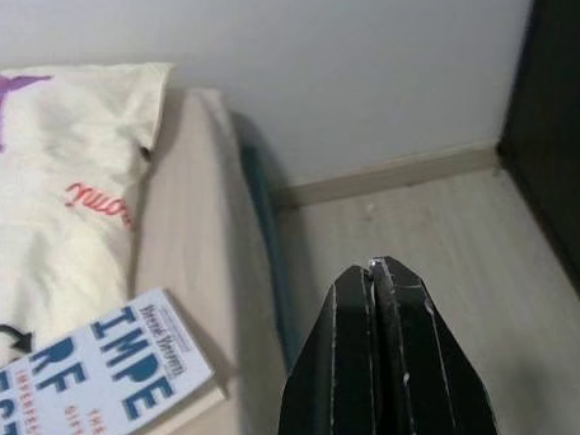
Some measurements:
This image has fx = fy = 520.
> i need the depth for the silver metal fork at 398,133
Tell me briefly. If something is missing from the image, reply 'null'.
null
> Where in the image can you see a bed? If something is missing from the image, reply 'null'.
196,252
